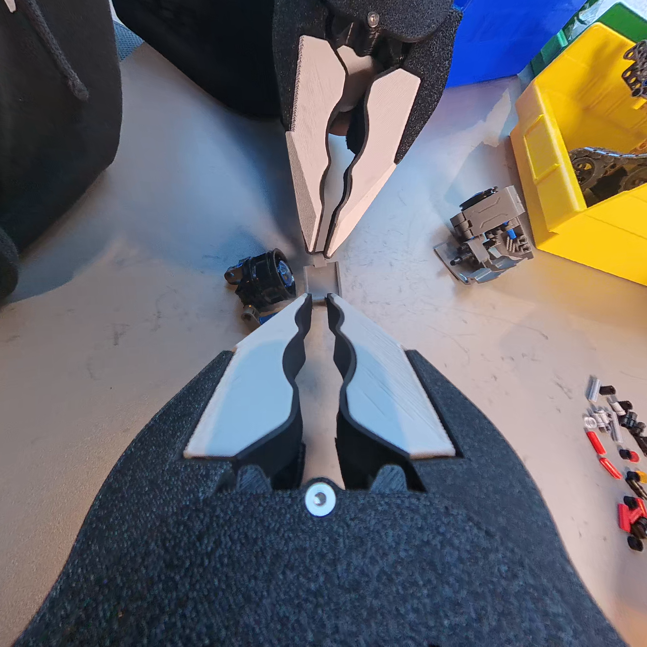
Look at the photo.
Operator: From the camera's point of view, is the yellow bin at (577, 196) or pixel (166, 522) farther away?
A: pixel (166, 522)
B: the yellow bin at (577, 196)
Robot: B
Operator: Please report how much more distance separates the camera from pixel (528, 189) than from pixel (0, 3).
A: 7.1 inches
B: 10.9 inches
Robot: A
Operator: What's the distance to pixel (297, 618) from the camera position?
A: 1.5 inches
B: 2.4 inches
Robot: A
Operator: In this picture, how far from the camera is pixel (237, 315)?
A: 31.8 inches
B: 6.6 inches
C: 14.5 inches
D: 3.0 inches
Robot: B
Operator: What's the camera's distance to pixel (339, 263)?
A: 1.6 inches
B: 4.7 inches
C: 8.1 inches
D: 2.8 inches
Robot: C
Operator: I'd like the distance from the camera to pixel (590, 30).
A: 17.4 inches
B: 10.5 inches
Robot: B
